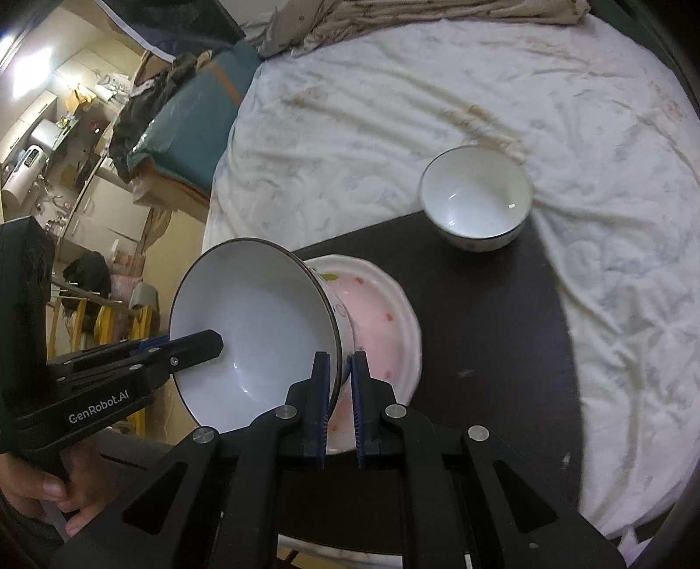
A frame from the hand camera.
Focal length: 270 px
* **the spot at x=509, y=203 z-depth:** 23 cm.
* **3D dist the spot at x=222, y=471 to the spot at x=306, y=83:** 77 cm.
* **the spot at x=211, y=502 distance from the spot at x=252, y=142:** 63 cm.
